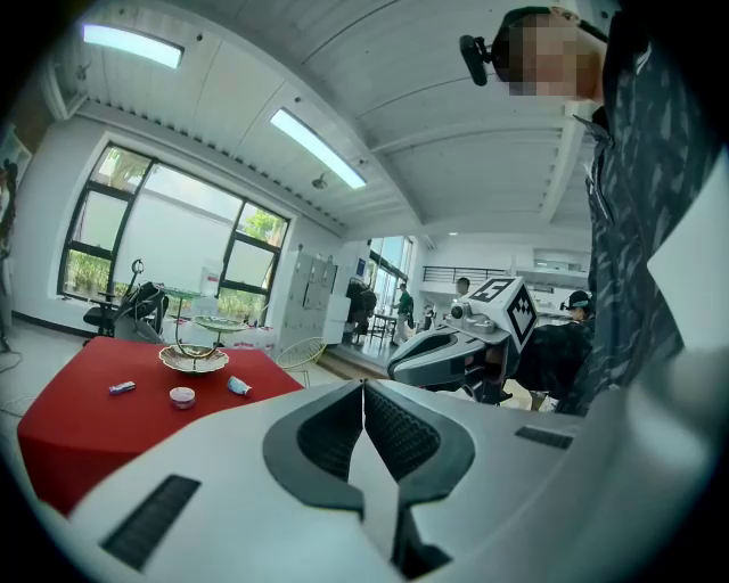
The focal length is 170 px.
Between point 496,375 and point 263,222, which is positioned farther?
point 263,222

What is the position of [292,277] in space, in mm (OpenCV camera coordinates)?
(-1157, -271, 2687)

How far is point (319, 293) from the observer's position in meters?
3.150

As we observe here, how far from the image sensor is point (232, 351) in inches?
28.19

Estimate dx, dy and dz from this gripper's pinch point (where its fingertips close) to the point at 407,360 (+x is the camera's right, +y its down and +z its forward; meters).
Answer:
(0.039, 0.017, 0.063)

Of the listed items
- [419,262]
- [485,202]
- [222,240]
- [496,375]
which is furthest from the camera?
[419,262]

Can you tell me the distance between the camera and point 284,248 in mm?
3062

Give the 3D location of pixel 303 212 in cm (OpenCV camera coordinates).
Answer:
(-113.6, -156.0, 301.6)

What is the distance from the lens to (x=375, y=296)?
3880mm

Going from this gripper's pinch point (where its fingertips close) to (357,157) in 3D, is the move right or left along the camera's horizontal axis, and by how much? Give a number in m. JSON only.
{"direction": "left", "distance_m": 0.082}

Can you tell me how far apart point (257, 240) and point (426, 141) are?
2.984 m

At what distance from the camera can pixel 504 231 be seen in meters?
2.015

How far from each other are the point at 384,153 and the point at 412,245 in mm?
3496

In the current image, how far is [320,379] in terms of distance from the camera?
7.716 ft

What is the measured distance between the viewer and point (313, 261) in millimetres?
2968

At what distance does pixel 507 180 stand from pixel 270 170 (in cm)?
335.4

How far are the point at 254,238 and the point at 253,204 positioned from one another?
0.627 meters

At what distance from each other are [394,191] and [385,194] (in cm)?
47.2

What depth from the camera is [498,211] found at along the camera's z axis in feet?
6.599

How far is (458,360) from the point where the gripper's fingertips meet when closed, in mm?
103

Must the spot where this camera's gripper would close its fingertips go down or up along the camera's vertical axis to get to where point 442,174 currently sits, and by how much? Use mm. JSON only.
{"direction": "up", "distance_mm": 1563}

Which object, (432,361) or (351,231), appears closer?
(432,361)

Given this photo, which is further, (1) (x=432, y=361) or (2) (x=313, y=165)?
(2) (x=313, y=165)

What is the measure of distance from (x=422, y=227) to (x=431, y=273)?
8.922ft

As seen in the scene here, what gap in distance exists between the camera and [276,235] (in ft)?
9.969

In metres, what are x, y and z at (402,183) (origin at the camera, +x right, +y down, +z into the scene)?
(0.532, -1.481, 2.056)

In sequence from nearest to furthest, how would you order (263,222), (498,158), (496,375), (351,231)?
(496,375) → (498,158) → (263,222) → (351,231)
